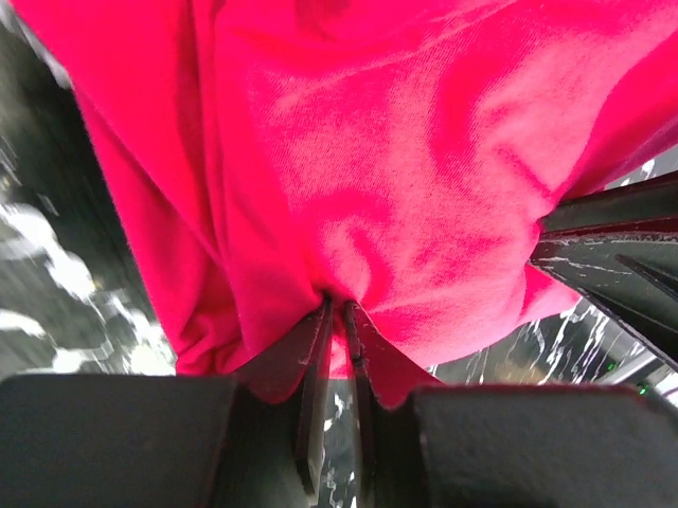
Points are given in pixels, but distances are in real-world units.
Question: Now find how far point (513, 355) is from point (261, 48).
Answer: about 10.3 inches

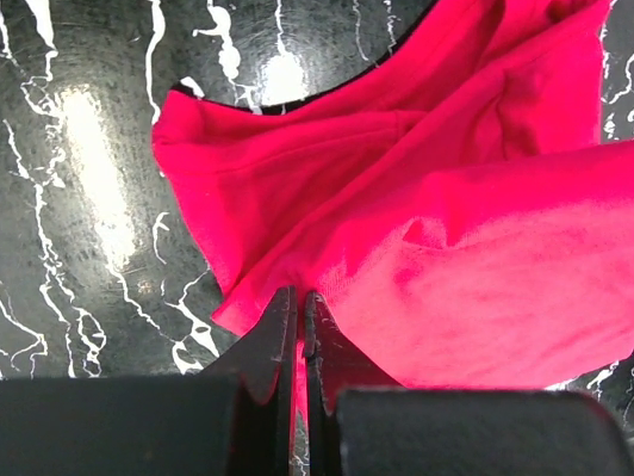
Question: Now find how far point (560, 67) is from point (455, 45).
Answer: about 2.0 inches

